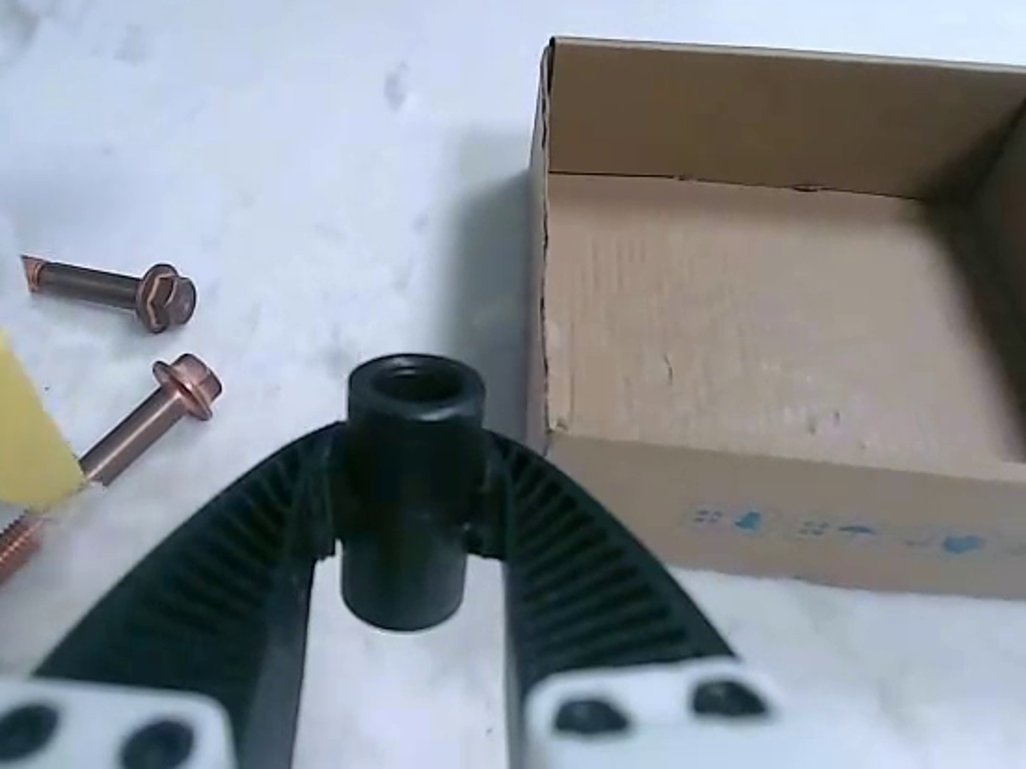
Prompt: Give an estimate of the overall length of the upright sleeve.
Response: Approx. 4.2 cm.

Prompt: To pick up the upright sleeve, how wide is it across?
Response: Approx. 2.3 cm.

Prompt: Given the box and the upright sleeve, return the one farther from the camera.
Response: The box.

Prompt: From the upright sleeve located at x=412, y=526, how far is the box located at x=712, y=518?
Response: Approx. 8.3 cm.

